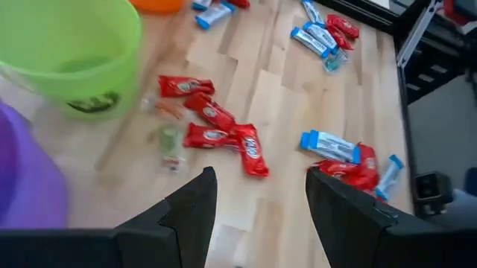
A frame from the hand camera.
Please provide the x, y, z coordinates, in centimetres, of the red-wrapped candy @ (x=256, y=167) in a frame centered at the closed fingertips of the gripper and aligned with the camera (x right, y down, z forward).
(1.2, 2.6, 24.4)
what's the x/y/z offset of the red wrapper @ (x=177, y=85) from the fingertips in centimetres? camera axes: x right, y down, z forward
(-10.6, -9.6, 26.0)
